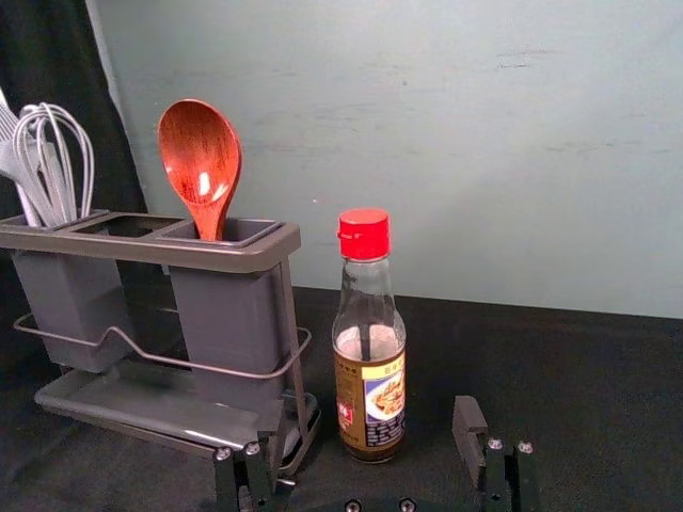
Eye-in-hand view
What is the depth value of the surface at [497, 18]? Somewhere near 63 centimeters.
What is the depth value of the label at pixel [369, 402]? Somewhere near 27 centimeters.
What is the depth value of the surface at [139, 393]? Somewhere near 35 centimeters.
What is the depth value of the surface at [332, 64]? Somewhere near 73 centimeters.
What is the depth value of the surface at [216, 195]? Somewhere near 27 centimeters.
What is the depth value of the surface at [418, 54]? Somewhere near 68 centimeters.
